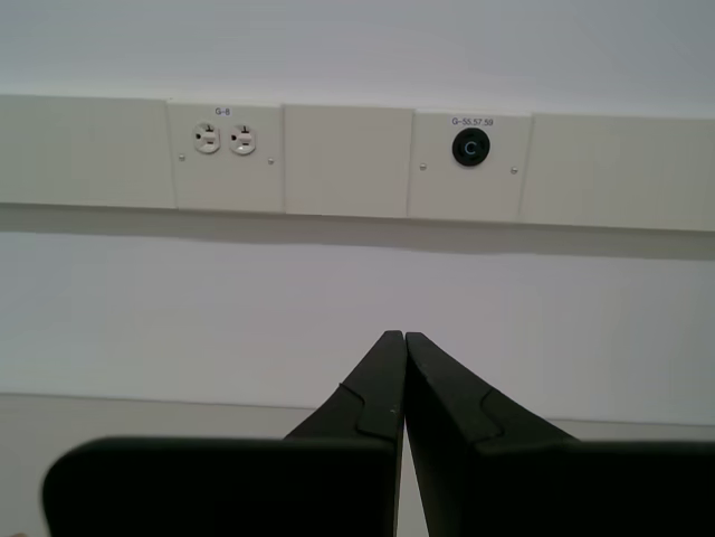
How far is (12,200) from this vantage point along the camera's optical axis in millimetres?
540

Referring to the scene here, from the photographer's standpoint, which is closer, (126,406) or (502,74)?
(502,74)

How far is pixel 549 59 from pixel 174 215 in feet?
1.670

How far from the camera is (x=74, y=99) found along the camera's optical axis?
0.493 metres

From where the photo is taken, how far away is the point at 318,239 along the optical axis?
0.591m

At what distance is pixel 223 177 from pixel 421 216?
0.807 feet

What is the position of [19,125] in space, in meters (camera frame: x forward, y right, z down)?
(0.504, -0.414, -0.175)

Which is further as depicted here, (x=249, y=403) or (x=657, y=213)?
(x=249, y=403)

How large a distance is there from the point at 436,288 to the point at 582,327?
0.728 ft

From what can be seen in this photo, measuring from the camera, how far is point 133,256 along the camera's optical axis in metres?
0.604

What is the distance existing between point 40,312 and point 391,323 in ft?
1.713

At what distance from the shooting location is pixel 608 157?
1.672ft

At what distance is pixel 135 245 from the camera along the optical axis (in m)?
0.598

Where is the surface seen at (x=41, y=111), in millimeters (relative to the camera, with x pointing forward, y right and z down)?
(498, -382, -189)

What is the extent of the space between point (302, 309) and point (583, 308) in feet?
1.319

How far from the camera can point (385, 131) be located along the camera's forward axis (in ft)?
1.636

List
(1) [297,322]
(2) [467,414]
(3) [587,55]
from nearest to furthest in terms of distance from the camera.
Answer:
1. (2) [467,414]
2. (3) [587,55]
3. (1) [297,322]

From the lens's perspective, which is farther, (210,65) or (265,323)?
(265,323)

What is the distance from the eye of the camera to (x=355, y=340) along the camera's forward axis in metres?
0.639

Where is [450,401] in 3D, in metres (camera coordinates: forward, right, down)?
(0.069, 0.013, 0.020)

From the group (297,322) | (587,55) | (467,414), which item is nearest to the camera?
(467,414)

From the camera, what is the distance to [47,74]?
515 mm

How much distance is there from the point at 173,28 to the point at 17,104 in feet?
0.662
